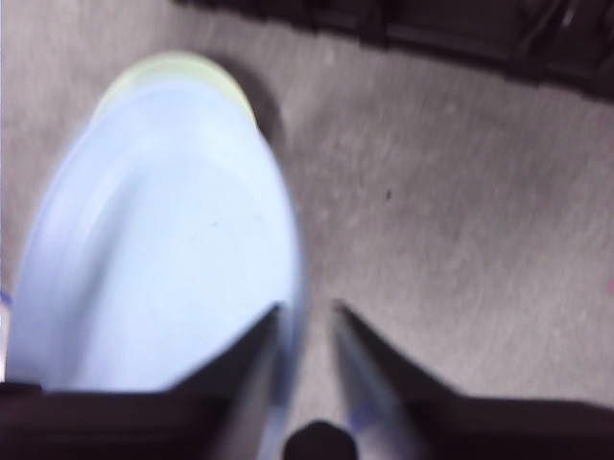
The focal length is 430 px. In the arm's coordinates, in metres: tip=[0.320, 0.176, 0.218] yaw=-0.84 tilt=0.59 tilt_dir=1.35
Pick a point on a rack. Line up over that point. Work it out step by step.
Rack: at (460, 34)
Going straight down, the gripper lands at: (314, 311)
Offset right in the image ≈ 0.039 m
Offset up in the image ≈ 0.183 m
Image right, in the arm's axes = (cos(yaw), sin(yaw)) = (cos(-0.84), sin(-0.84)) = (0.667, -0.745)
Image up, in the arm's axes = (-sin(yaw), cos(yaw)) = (0.745, 0.667)
Move = offset right × image right + offset up × image up = 0.039 × (0.667, -0.745) + 0.183 × (0.745, 0.667) = (0.162, 0.093) m
New position = tip + move = (0.320, 0.176) + (0.162, 0.093) = (0.482, 0.269) m
Distance to move = √(0.162² + 0.093²) = 0.187 m
Lined up to begin with (within 0.02 m)? 0.187 ≥ 0.02, so no
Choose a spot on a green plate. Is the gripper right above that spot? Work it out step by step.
Green plate: at (177, 70)
Going straight down, the gripper lands at: (314, 311)
Offset right in the image ≈ -0.195 m
Offset up in the image ≈ 0.187 m
Image right, in the arm's axes = (cos(yaw), sin(yaw)) = (cos(-0.84), sin(-0.84)) = (0.667, -0.745)
Image up, in the arm's axes = (-sin(yaw), cos(yaw)) = (0.745, 0.667)
Move = offset right × image right + offset up × image up = -0.195 × (0.667, -0.745) + 0.187 × (0.745, 0.667) = (0.009, 0.270) m
New position = tip + move = (0.320, 0.176) + (0.009, 0.270) = (0.329, 0.446) m
Distance to move = √(0.009² + 0.270²) = 0.270 m
Lined up (within 0.02 m)? 0.270 ≥ 0.02, so no
